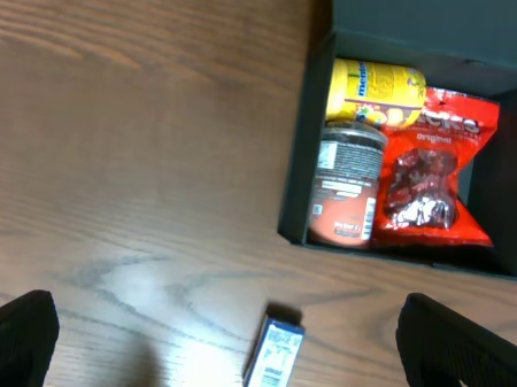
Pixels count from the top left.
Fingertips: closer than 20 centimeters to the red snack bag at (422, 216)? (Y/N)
N

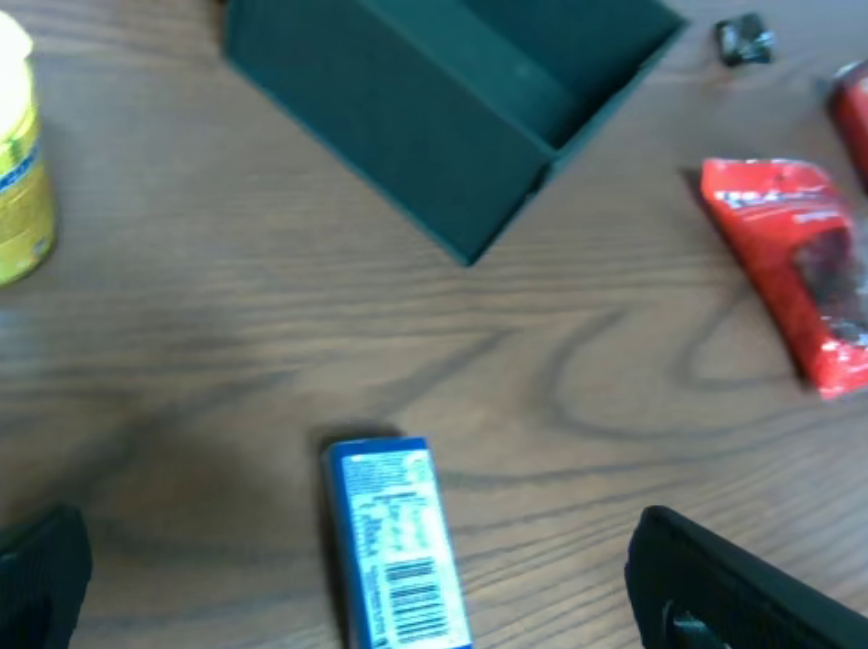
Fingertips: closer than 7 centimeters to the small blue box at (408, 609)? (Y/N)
N

